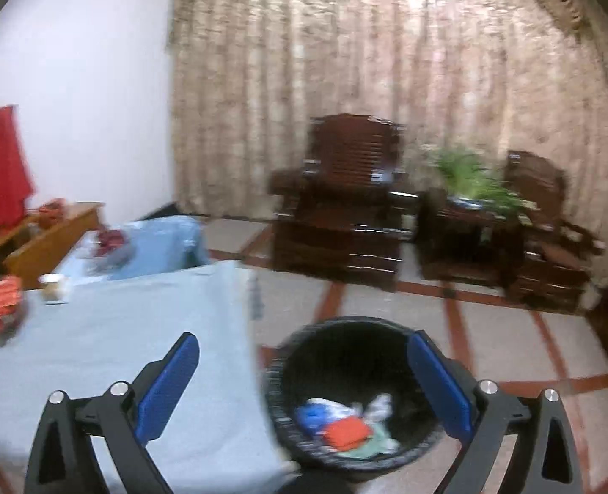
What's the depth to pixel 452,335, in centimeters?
116.2 centimeters
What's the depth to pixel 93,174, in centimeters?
154.8 centimeters
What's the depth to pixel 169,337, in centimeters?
50.7 centimeters
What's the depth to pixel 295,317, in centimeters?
130.8 centimeters
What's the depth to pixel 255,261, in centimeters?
180.1 centimeters
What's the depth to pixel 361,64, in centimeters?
165.3 centimeters
